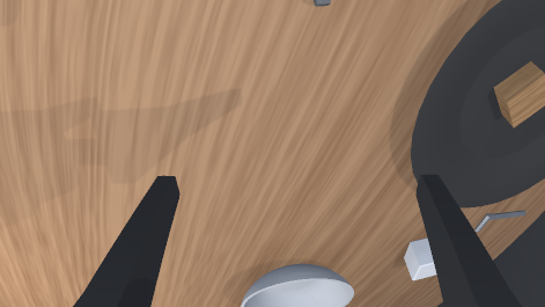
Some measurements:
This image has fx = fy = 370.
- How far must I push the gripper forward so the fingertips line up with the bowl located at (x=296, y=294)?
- 12.5 cm.
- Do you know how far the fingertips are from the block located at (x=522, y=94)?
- 18.8 cm.
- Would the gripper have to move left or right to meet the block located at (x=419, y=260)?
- Right.
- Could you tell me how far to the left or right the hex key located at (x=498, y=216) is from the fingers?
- 21.6 cm to the right.
